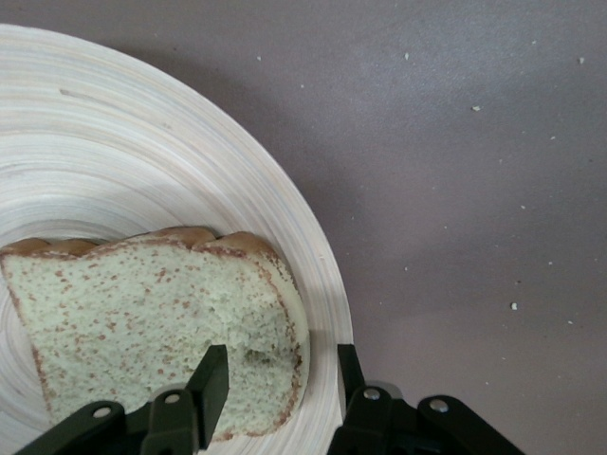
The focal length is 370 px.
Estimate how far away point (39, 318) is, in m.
0.173
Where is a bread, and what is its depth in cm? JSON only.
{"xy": [120, 317], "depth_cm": 17.3}
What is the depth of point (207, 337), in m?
0.174
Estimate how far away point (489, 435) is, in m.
0.093
